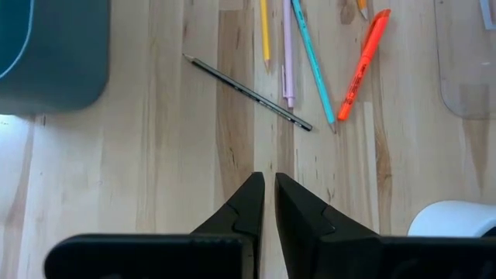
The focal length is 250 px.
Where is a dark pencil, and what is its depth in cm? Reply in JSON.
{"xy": [222, 77], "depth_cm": 29.0}
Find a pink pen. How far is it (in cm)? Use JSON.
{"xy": [288, 94], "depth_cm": 28.1}
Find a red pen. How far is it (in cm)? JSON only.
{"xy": [380, 22], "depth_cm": 27.7}
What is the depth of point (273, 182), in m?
0.278
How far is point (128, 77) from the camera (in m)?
0.301
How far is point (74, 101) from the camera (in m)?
0.267
